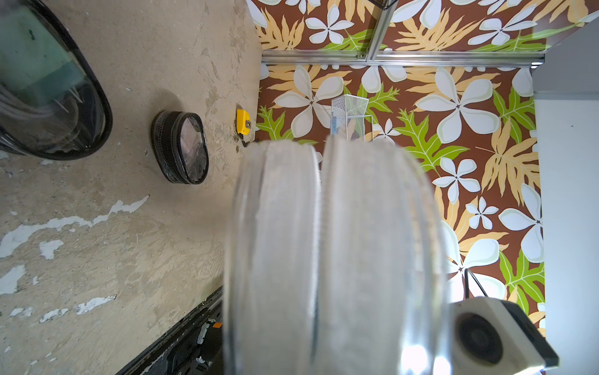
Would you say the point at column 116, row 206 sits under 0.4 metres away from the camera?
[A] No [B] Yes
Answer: [B]
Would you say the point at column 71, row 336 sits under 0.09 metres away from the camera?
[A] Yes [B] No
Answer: [B]
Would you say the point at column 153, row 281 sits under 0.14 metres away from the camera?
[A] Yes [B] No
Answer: [B]
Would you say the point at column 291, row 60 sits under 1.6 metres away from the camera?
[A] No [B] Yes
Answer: [B]
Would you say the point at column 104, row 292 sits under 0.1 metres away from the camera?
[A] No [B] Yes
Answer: [A]
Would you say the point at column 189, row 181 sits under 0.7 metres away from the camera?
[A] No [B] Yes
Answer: [B]
